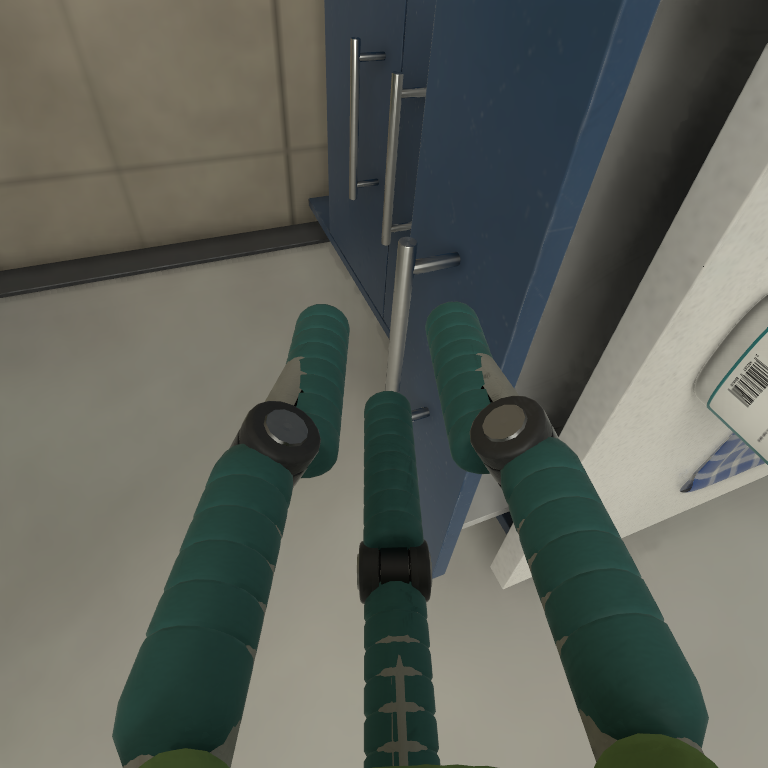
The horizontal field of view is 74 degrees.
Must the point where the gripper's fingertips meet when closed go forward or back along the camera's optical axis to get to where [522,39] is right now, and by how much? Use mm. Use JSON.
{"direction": "forward", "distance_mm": 99}

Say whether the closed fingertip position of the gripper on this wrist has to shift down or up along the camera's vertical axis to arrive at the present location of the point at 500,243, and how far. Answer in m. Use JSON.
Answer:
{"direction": "up", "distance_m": 0.078}

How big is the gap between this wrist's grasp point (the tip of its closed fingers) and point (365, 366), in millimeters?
763

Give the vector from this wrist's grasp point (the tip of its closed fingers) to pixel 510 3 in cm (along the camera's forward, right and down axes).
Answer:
(10.1, 5.6, -17.3)

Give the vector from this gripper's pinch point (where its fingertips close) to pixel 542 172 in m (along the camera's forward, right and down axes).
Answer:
(0.109, 0.074, -0.099)

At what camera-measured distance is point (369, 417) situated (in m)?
0.141

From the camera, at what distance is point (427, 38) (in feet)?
1.712

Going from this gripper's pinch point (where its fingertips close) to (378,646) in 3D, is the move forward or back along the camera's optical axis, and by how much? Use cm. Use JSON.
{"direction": "back", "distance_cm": 2.8}

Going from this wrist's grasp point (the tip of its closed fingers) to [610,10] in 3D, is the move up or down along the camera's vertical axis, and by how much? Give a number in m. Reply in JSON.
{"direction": "up", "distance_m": 0.135}

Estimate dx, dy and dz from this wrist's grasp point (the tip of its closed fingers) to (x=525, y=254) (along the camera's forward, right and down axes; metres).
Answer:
(0.136, 0.073, -0.067)

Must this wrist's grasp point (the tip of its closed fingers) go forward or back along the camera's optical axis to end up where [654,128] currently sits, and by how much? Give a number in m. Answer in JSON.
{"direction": "forward", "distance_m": 0.240}

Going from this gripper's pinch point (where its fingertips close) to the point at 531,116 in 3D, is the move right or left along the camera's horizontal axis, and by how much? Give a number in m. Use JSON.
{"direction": "right", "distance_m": 0.068}

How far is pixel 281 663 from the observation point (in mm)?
571

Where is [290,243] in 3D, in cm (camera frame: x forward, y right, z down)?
(111.8, -20.7, -31.1)

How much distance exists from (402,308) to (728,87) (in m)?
0.293

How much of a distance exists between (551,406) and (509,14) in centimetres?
46.3

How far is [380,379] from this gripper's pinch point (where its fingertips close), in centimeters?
74.3

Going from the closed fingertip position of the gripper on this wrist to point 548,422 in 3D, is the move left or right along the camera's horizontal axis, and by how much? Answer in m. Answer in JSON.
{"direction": "right", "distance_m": 0.027}

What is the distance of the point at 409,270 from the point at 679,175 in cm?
26.7

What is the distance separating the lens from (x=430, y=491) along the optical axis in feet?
1.638
